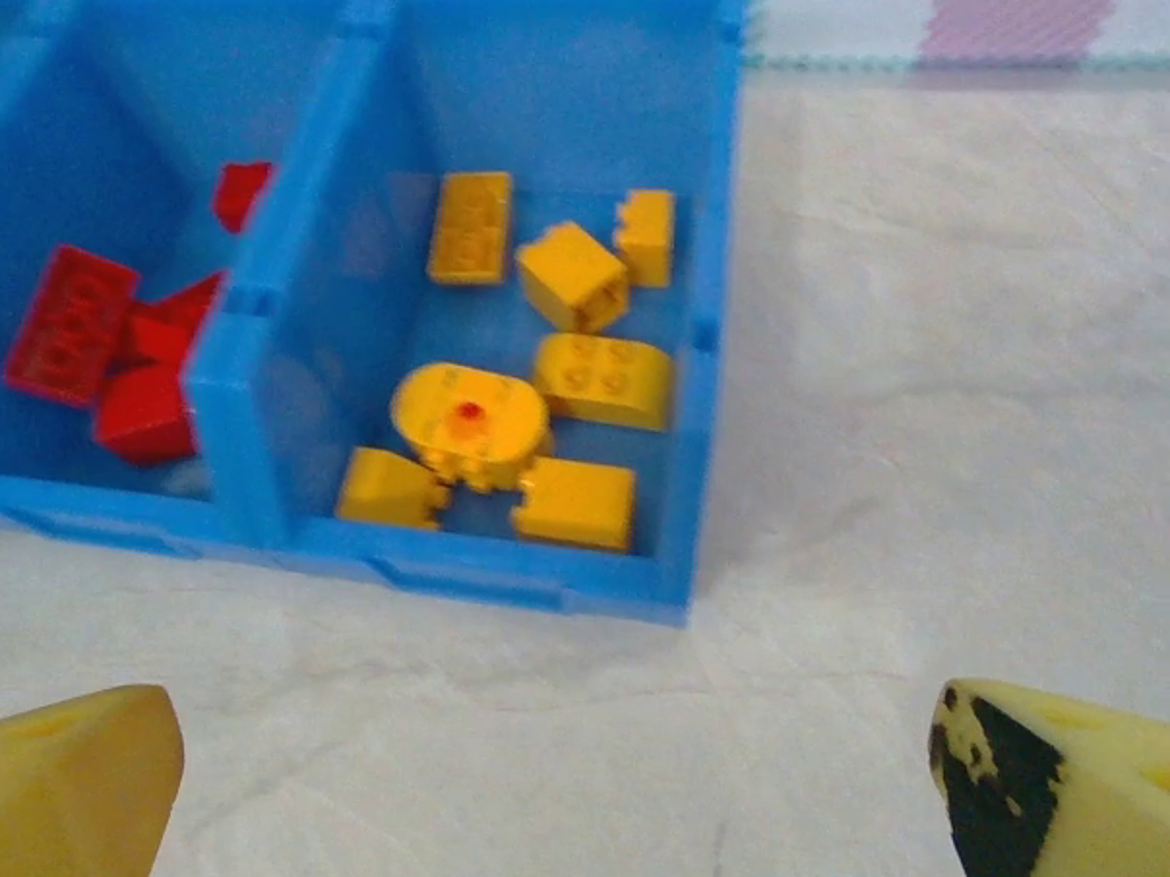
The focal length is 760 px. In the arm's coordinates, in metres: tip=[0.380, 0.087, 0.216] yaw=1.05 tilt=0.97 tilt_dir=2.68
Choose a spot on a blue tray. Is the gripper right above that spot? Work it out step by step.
Blue tray: at (95, 103)
Going straight down, the gripper lands at: (601, 811)
Offset right in the picture: about -0.222 m
Offset up in the picture: about 0.297 m
Picture right, in the arm's axes = (cos(yaw), sin(yaw)) = (cos(1.05), sin(1.05)) = (0.498, 0.867)
Picture up, in the arm's axes = (-sin(yaw), cos(yaw)) = (-0.867, 0.498)
Move = offset right * picture right + offset up * picture up = -0.222 * (0.498, 0.867) + 0.297 * (-0.867, 0.498) = (-0.368, -0.045) m
New position = tip + move = (0.380, 0.087) + (-0.368, -0.045) = (0.012, 0.042) m
Distance to move = sqrt((-0.368)^2 + (-0.045)^2) = 0.371 m
Lined up (within 0.02 m)? 0.371 >= 0.02, so no
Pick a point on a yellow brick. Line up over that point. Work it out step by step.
Yellow brick: at (574, 277)
Going straight down, the gripper lands at: (601, 811)
Offset right in the picture: about -0.001 m
Offset up in the picture: about 0.209 m
Picture right, in the arm's axes = (cos(yaw), sin(yaw)) = (cos(1.05), sin(1.05)) = (0.498, 0.867)
Picture up, in the arm's axes = (-sin(yaw), cos(yaw)) = (-0.867, 0.498)
Move = offset right * picture right + offset up * picture up = -0.001 * (0.498, 0.867) + 0.209 * (-0.867, 0.498) = (-0.182, 0.103) m
New position = tip + move = (0.380, 0.087) + (-0.182, 0.103) = (0.198, 0.190) m
Distance to move = sqrt((-0.182)^2 + 0.103^2) = 0.209 m
Lined up before the move (within 0.02 m)? 0.209 >= 0.02, so no
